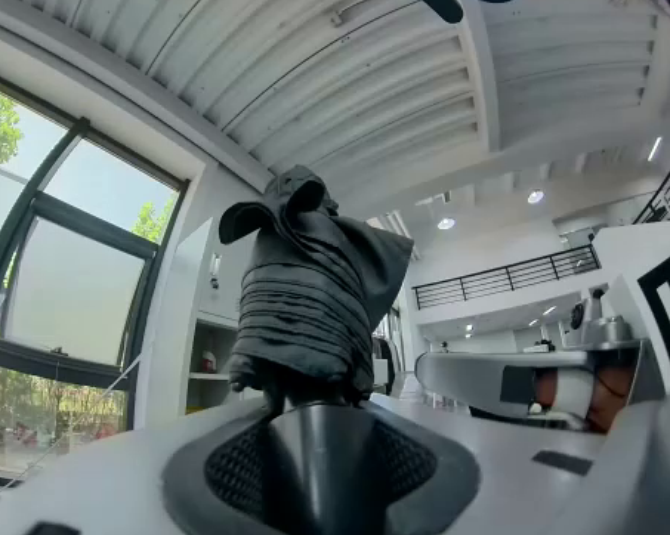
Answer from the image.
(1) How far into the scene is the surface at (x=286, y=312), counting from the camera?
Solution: 0.09 metres
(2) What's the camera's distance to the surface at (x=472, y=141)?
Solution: 1.63 metres
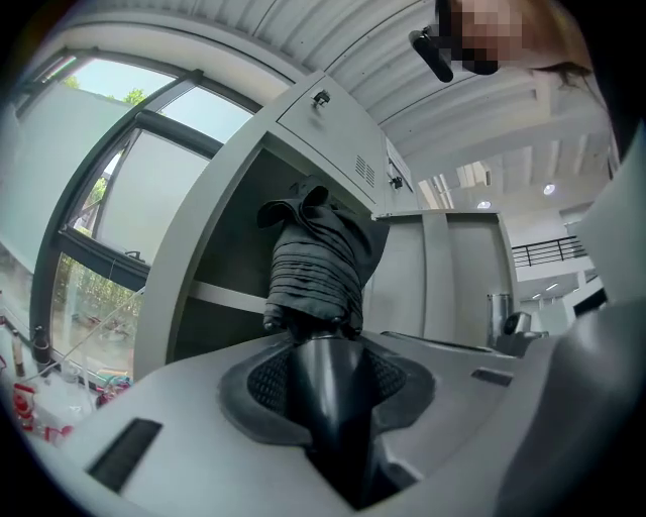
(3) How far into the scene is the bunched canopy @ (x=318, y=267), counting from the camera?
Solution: 0.09 metres
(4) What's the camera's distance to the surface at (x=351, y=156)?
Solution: 0.29 metres
